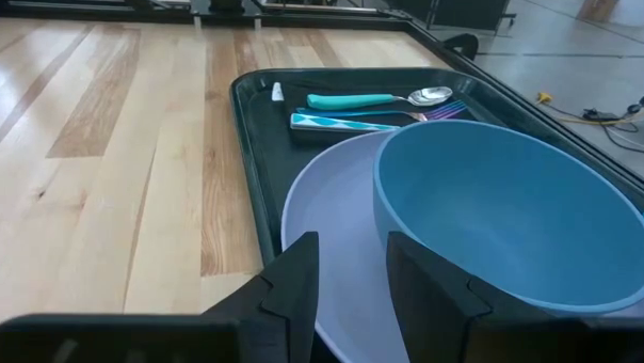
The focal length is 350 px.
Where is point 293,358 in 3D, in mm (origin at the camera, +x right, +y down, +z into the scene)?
(-5, 33, 64)

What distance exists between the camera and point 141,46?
1.747 ft

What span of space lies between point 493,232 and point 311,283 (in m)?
0.23

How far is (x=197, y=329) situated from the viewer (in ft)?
0.12

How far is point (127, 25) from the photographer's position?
0.60 meters

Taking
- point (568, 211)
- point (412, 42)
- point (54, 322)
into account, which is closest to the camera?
point (54, 322)

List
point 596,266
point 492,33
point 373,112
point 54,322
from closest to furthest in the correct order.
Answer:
point 54,322, point 596,266, point 373,112, point 492,33

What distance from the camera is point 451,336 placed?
65 mm

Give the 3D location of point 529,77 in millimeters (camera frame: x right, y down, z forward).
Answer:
(1999, -1002, 3328)

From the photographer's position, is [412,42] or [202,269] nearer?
[202,269]

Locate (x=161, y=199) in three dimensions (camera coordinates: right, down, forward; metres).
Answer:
(-0.131, 0.014, 0.281)

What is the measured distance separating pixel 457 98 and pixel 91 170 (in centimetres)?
45.3

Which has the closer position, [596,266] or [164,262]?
[596,266]

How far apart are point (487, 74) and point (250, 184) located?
0.44 meters

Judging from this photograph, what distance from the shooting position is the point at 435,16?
13.167 feet

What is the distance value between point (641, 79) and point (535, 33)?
50.74 inches

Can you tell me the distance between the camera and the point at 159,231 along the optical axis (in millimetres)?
255

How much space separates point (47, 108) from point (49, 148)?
3.39 inches

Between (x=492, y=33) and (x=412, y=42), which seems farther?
(x=492, y=33)

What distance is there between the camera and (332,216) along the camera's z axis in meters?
0.28

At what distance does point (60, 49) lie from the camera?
49.4cm

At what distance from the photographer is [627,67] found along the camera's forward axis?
3781 millimetres

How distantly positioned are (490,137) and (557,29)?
5.49 m
